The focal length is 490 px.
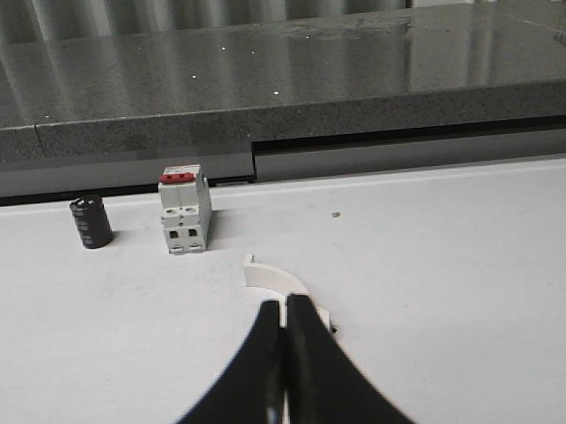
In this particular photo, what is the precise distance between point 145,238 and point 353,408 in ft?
1.469

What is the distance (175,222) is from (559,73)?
1.468 ft

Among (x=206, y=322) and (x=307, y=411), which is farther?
(x=206, y=322)

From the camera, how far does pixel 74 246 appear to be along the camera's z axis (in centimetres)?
49.1

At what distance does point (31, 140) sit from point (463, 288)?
1.506ft

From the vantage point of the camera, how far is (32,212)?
0.562m

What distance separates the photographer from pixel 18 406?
0.326m

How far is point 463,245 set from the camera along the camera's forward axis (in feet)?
1.447

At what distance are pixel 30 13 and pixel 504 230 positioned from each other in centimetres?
108.5

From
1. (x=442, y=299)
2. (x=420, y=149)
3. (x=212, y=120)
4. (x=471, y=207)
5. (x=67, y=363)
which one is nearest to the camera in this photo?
(x=67, y=363)

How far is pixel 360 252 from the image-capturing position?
0.445m

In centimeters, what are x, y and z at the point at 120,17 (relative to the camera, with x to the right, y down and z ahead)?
(-35.6, -42.7, 107.1)

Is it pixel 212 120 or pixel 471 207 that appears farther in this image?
pixel 212 120

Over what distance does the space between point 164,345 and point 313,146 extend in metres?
0.297

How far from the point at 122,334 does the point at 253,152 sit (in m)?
0.261

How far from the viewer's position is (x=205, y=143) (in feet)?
1.781

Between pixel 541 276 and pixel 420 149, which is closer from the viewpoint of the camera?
pixel 541 276

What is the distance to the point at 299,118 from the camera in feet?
1.748

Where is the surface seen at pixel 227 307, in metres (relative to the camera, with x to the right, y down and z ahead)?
(-0.044, 0.077, 0.396)

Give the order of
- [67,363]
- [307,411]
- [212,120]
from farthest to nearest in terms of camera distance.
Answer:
1. [212,120]
2. [67,363]
3. [307,411]

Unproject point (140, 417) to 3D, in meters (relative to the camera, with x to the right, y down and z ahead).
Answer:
(-0.089, 0.129, 0.311)

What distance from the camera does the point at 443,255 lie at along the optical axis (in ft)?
1.412

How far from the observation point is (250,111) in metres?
0.526
